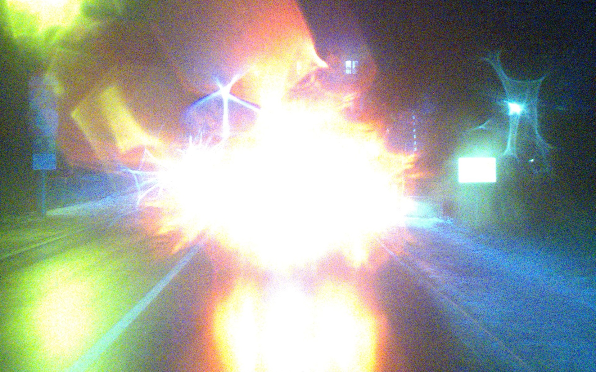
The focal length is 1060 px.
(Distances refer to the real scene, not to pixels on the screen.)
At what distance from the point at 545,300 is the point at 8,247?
10015 mm

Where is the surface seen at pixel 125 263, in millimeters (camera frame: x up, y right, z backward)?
(-1234, -2596, -16222)

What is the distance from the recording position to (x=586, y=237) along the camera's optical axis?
63.5ft

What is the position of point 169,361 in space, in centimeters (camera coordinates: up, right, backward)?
(-137, -98, -816)

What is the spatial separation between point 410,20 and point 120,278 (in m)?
39.7

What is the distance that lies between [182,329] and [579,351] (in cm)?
366

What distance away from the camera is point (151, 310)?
11.1m

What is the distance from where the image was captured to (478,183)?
26.1m

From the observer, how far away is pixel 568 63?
83.5 ft

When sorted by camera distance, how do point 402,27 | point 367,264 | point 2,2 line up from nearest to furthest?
point 367,264, point 2,2, point 402,27

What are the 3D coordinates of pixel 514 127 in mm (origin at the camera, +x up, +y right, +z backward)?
(1321, 5318, -25894)

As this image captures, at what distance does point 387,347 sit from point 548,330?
1522 millimetres

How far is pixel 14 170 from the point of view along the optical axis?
48.4 metres

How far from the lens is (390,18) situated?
51.6 meters

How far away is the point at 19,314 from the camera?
10748mm

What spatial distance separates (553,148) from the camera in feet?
84.5

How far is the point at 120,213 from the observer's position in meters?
30.0

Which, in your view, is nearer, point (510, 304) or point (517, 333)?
point (517, 333)

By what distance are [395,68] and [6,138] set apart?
19284 mm

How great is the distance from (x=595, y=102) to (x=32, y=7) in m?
14.4

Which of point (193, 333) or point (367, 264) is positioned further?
point (367, 264)

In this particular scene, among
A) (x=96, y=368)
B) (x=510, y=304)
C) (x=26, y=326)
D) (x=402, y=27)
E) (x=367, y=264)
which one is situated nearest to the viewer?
(x=96, y=368)

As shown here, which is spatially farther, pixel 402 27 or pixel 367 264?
pixel 402 27
